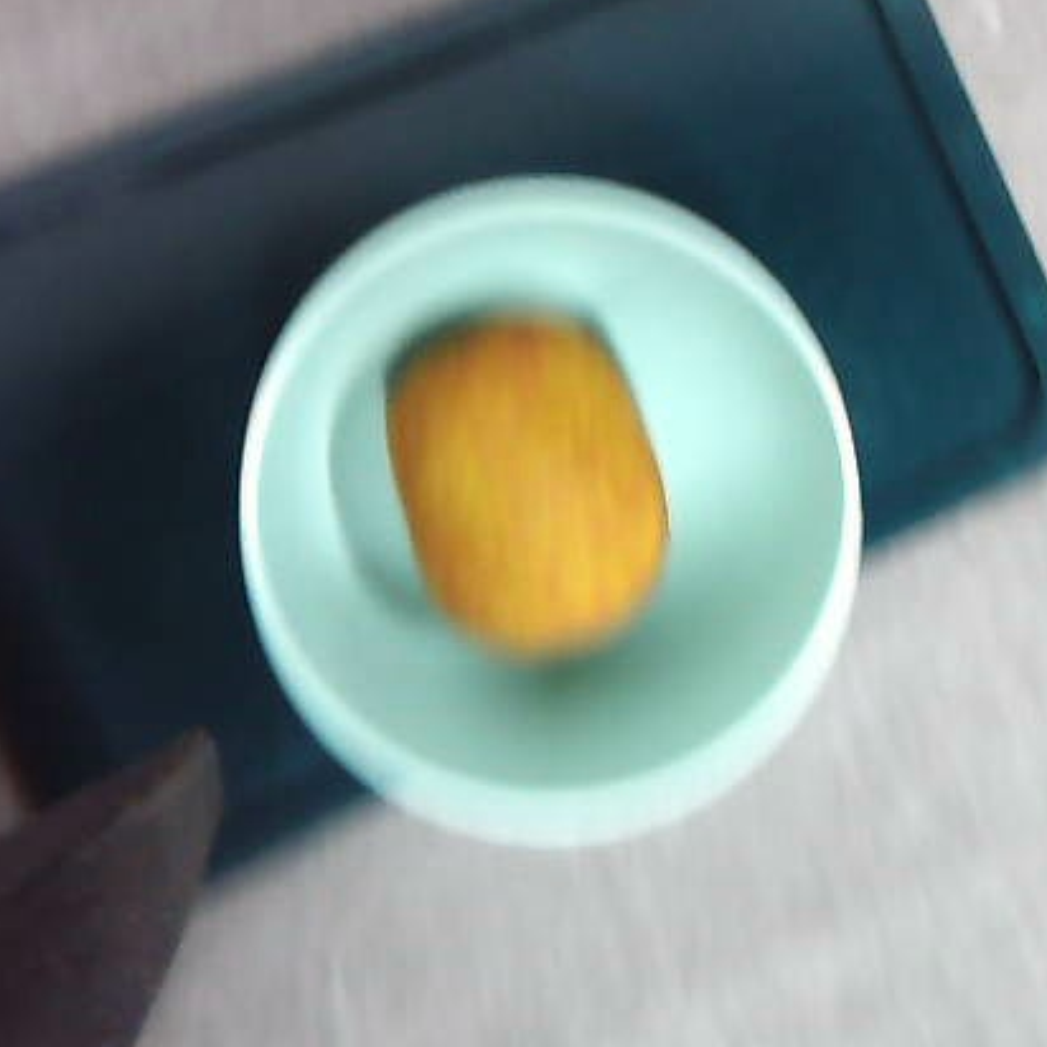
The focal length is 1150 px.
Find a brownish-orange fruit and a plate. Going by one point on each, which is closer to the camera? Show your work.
Brownish-orange fruit: pixel (524, 481), depth ~ 23.9 cm
Plate: pixel (834, 176), depth ~ 29.8 cm
Compare the depths: 23.9 < 29.8
Closer: brownish-orange fruit
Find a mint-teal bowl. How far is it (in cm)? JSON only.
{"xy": [583, 771], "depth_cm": 23.9}
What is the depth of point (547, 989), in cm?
28.1
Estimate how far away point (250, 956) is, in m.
0.271
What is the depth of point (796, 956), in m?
0.289
